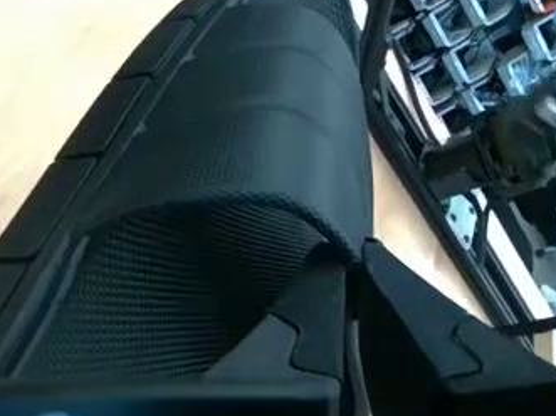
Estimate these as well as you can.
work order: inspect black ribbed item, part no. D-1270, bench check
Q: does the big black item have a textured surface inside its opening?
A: yes, the inside has a ribbed, bumpy texture.
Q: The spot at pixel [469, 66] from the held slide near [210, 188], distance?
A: It comes to 82.5 inches.
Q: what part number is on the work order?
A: the part number is D-1270.
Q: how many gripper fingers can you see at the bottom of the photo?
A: there are two gripper fingers.
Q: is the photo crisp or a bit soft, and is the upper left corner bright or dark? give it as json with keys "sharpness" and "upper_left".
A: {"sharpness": "a bit soft", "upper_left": "bright"}
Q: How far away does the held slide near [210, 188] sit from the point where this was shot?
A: Estimated at 3.8 inches.
